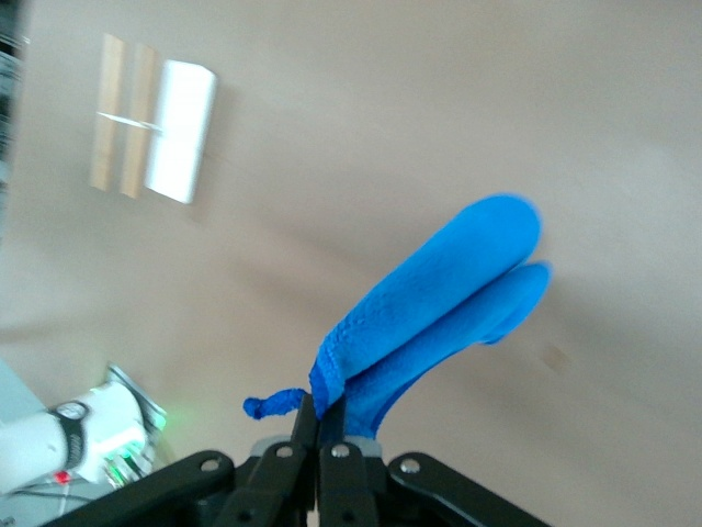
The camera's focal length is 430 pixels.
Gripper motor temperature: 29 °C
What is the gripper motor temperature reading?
29 °C
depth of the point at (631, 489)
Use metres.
Approximately 0.469 m
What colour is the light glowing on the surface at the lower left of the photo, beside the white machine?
Green
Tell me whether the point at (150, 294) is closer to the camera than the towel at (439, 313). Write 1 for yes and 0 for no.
0
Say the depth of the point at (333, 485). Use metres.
Approximately 0.099 m
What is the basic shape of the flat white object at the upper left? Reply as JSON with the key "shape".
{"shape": "rectangle"}
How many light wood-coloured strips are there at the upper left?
Two strips
